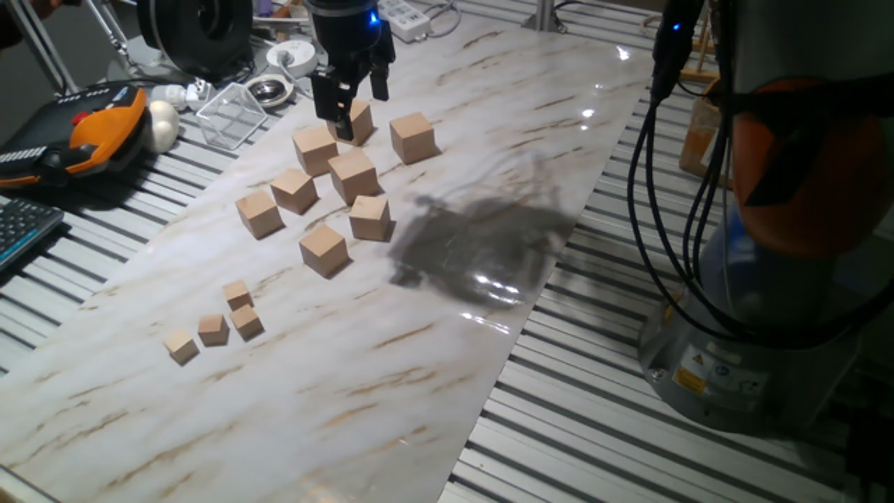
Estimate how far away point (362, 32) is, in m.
0.72
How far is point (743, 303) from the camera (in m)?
0.66
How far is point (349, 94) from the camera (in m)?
0.77
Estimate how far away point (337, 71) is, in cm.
74.7
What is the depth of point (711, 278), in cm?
68.5
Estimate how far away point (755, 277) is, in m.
0.66
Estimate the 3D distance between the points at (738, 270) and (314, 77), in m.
0.51
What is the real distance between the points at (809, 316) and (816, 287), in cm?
3.1
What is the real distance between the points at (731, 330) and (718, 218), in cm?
12.1
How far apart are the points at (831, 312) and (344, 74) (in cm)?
58.9
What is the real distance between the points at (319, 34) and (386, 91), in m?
0.14
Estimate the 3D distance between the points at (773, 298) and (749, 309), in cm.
2.5
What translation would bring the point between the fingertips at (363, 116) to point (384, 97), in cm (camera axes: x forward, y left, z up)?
1.9, -2.6, 3.0
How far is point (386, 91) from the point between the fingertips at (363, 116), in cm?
4.7
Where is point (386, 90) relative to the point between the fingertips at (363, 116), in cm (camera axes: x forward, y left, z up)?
1.0, -2.8, 3.7
